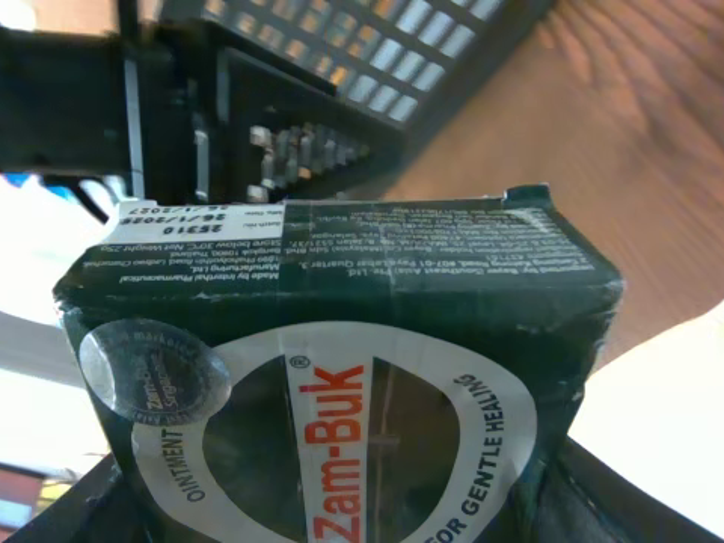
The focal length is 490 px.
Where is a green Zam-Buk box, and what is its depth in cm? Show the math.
Position in the image: (337, 349)
Edges: (86, 380), (593, 361)
Size in pixels = √((593 - 86)² + (380 - 361)²) = 507 px
Real size ≈ 6.5 cm
Distance from the camera = focal length · real size / size in pixels = 490 · 6.5 / 507 = 6.3 cm
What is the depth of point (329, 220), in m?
0.07
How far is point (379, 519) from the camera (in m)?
0.08
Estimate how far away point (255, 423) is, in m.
0.07
